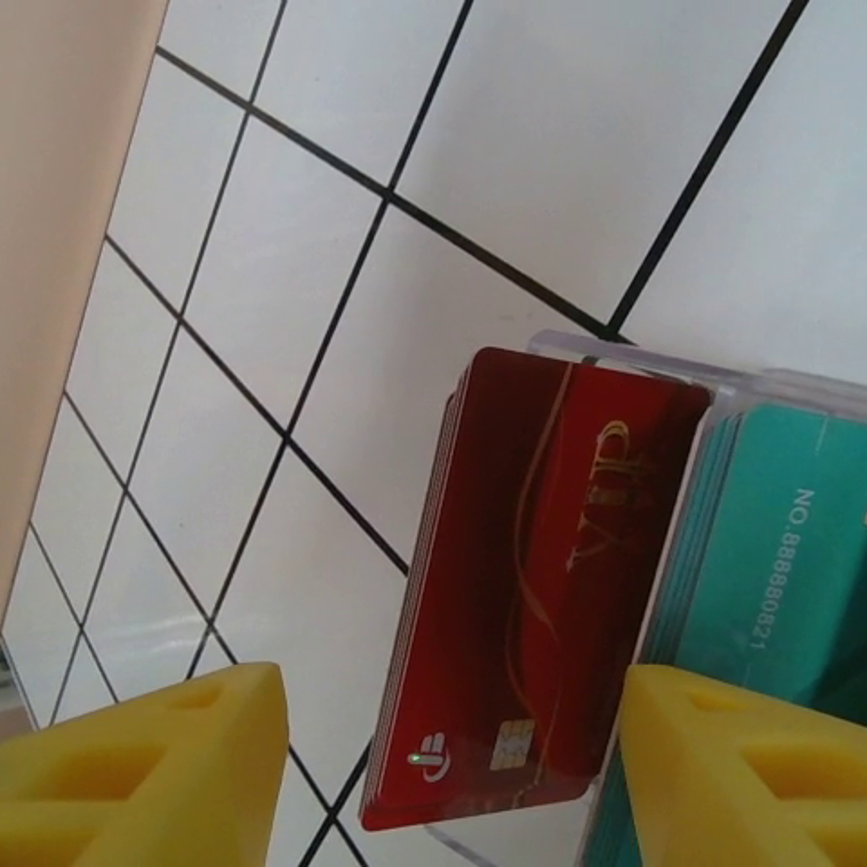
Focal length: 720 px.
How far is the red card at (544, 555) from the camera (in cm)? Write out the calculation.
Actual span ≈ 8.9 cm
Endpoints: (488, 813), (586, 363)
Span in the image = √((586 − 488)² + (813 − 363)²) = 461 px
Distance = focal length × actual span ÷ span in the image = 720 × 8.9 ÷ 461 = 13.9 cm
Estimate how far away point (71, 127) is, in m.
0.378
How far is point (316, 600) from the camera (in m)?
0.266
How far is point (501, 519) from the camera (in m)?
0.124
